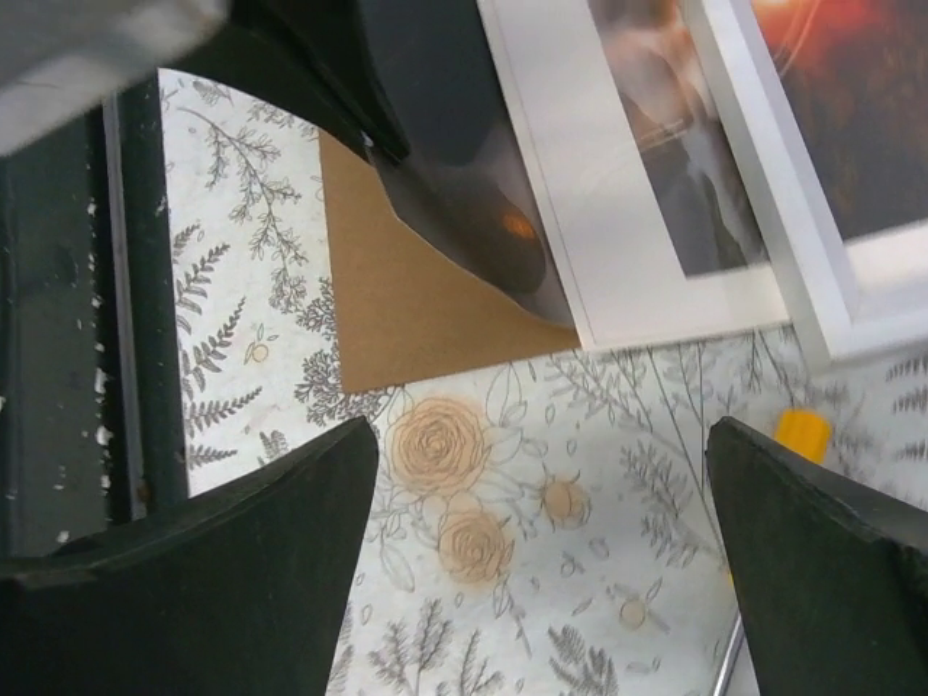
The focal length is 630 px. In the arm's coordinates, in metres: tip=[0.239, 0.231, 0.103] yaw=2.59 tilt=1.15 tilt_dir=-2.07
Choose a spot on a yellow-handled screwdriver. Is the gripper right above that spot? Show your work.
Yellow-handled screwdriver: pixel (804, 428)
Going straight down, the gripper lands at: (573, 469)
Gap right in the picture: about 0.083 m
Gap up in the picture: about 0.011 m
Picture right, in the arm's axes = (cos(yaw), sin(yaw)) = (cos(2.59), sin(2.59)) = (-0.852, 0.524)
Picture up, in the arm's axes = (-sin(yaw), cos(yaw)) = (-0.524, -0.852)
Move = gap right * picture right + gap up * picture up = 0.083 * (-0.852, 0.524) + 0.011 * (-0.524, -0.852) = (-0.076, 0.034) m
Target = tip + move = (0.239, 0.231) + (-0.076, 0.034) = (0.163, 0.265) m
Distance to move = sqrt((-0.076)^2 + 0.034^2) = 0.083 m
Lined up (within 0.02 m)? 0.083 >= 0.02, so no
